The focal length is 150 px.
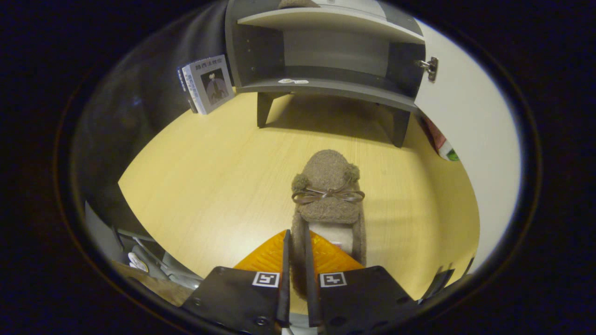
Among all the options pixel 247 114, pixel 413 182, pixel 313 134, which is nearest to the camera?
pixel 413 182

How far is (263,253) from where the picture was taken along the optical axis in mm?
104

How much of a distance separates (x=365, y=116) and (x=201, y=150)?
453mm

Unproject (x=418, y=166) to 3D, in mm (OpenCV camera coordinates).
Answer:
(258, -18, 264)

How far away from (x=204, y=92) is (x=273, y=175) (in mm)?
453

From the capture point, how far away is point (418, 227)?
18.7 centimetres

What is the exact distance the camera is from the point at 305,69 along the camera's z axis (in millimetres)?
338

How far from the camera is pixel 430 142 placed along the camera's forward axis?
315 mm

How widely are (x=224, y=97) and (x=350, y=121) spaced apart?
0.486 metres

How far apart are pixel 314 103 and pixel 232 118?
0.829ft

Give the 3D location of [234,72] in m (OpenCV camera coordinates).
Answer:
(-0.125, -0.219, 0.206)

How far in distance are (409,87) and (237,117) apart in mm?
475

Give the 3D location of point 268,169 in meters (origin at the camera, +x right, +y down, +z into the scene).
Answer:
(-0.059, -0.009, 0.273)

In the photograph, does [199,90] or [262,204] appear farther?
[199,90]

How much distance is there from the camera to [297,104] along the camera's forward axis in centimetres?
42.2

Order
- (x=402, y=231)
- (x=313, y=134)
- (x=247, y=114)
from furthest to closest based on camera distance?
(x=247, y=114) → (x=313, y=134) → (x=402, y=231)

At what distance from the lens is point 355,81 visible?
267 millimetres

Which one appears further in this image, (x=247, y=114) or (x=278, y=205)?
(x=247, y=114)

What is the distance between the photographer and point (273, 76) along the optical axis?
0.287 meters

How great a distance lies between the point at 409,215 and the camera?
0.202m

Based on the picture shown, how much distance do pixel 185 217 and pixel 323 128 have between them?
365 mm

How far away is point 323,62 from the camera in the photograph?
14.26 inches

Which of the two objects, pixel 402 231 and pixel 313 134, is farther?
pixel 313 134
